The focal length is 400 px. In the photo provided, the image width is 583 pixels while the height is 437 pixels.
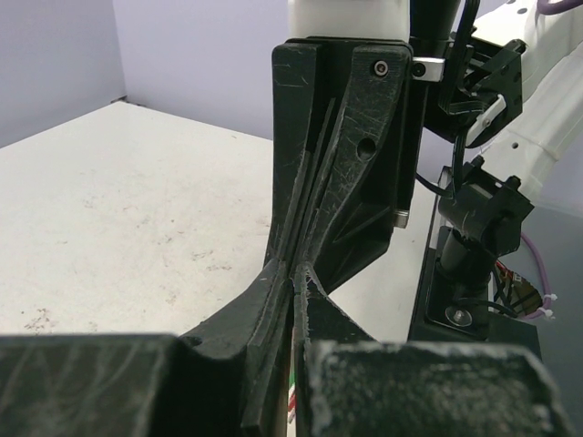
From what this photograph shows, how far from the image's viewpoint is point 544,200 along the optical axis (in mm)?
686

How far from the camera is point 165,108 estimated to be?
918 millimetres

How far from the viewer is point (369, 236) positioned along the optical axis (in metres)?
0.196

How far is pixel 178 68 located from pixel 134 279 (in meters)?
0.558

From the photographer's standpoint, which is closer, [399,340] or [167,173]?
[399,340]

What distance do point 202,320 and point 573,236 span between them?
573 millimetres

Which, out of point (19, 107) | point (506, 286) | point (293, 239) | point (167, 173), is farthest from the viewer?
point (19, 107)

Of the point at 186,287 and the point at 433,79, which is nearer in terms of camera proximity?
the point at 433,79

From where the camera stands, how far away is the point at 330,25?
177mm

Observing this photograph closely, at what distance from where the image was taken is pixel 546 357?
16.10 inches

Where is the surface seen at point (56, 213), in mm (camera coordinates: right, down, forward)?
(-318, -7, 543)

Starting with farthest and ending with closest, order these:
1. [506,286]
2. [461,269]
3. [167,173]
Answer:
[167,173] > [506,286] > [461,269]

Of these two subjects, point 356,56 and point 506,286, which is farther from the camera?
point 506,286

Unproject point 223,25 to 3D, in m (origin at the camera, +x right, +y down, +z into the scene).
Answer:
(-0.129, -0.370, 0.761)

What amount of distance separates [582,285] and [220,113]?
2.373 ft

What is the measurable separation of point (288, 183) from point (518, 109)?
8.27 inches

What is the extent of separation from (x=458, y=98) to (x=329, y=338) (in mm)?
229

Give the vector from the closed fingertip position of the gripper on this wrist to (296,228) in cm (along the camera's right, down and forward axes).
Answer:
(0.2, -1.4, 1.8)

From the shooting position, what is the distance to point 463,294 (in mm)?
466

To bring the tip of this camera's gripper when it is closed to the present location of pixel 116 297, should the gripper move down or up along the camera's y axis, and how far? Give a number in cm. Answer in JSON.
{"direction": "down", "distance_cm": 6.7}

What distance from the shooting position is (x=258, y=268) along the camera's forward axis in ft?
1.603

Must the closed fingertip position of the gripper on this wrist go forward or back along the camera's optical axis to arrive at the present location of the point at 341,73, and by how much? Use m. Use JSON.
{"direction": "forward", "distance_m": 0.027}

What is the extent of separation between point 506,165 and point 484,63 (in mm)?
154

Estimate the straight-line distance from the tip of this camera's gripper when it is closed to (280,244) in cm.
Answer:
1.9

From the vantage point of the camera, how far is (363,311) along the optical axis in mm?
443

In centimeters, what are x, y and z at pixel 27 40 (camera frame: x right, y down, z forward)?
(-45.4, -30.6, 69.2)

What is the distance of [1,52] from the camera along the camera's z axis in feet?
2.166
